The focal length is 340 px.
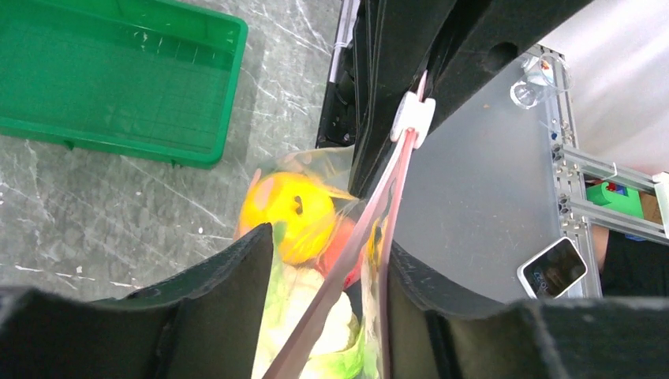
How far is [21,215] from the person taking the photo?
1.324 feet

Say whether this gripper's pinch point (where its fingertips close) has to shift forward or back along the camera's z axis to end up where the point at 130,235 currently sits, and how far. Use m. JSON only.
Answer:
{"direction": "forward", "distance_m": 0.282}

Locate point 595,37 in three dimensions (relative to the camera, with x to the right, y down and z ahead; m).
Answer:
(0.722, -0.425, 0.929)

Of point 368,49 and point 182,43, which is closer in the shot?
point 368,49

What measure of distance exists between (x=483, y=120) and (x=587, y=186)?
29.2 centimetres

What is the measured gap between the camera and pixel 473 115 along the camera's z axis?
0.689 m

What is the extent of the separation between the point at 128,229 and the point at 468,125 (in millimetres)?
610

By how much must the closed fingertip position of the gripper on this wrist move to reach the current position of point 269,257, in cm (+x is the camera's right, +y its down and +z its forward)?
(-2.0, 1.0, -0.9)

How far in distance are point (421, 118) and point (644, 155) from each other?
1.843 metres

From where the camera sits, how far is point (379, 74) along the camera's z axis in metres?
0.105

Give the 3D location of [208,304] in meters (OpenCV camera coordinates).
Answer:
(-0.027, 0.025, 0.074)

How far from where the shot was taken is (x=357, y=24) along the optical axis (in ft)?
0.473

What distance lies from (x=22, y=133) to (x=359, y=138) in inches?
18.22

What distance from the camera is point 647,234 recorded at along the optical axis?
73.3 centimetres

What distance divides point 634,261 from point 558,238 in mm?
363

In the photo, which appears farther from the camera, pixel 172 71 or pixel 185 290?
pixel 172 71

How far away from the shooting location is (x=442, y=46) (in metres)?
0.101

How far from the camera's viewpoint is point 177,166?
478 millimetres

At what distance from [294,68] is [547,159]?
555mm

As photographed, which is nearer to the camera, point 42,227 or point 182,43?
point 42,227

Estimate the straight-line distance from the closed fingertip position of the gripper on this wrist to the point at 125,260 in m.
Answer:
0.378

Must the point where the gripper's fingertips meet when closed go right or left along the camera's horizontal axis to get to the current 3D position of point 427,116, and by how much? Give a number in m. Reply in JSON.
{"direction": "right", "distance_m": 0.035}

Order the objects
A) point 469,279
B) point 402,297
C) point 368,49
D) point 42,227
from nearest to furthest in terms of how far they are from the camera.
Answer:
point 402,297 < point 368,49 < point 42,227 < point 469,279

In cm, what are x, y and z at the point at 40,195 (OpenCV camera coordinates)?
(-36.2, 0.5, 41.6)

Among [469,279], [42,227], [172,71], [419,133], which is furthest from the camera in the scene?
[469,279]

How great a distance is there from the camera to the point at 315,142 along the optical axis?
561 millimetres

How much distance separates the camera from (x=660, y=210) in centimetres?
74.3
